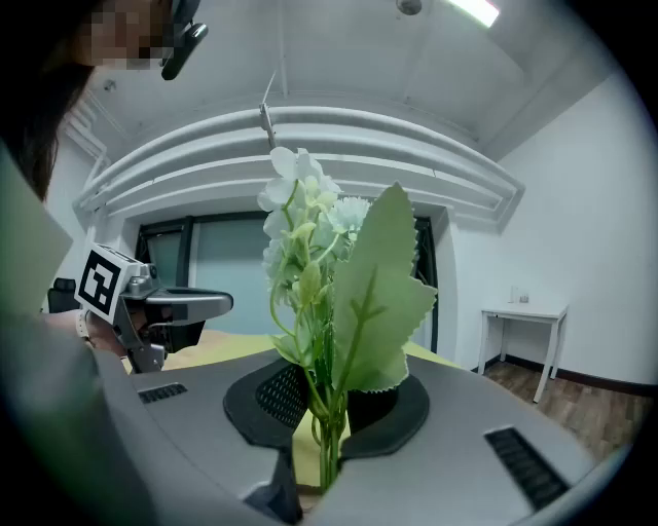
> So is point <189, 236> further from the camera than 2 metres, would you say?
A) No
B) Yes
A)
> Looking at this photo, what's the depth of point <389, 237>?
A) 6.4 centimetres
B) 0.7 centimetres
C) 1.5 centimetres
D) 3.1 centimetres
A)
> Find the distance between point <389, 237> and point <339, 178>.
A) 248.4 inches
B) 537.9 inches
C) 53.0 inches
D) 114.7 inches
C)
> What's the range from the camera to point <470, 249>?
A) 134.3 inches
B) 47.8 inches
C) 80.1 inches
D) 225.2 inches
B)
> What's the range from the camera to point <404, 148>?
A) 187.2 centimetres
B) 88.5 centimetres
B)
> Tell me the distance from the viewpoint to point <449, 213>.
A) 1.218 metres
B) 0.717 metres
A)
